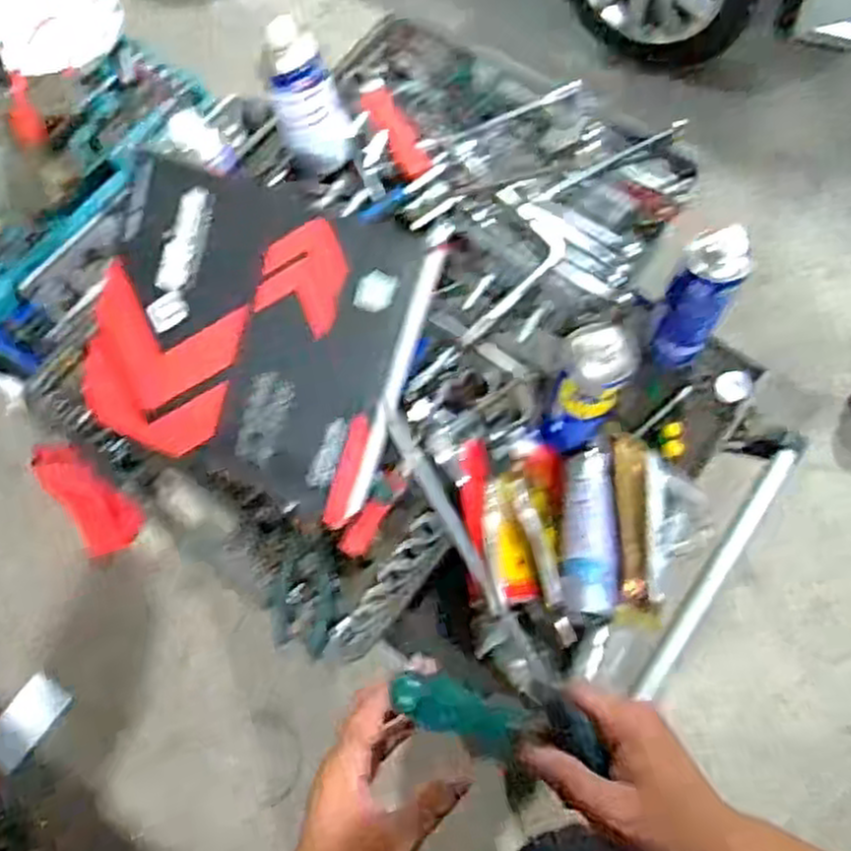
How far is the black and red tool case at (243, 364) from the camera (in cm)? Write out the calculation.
Endpoints: (100, 292), (403, 390)
Physical size ≈ 29.2 cm
Apparent size = √((403 − 100)² + (390 − 292)²) = 318 px
Focal length ≈ 790 px
Depth = focal length × physical size / apparent size = 790 × 29.2 / 318 = 72.5 cm
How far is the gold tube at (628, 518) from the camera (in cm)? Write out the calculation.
Endpoints: (628, 435), (635, 604)
Physical size ≈ 16.7 cm
Apparent size = √((635 − 628)² + (604 − 435)²) = 169 px
Depth = focal length × physical size / apparent size = 790 × 16.7 / 169 = 78.1 cm
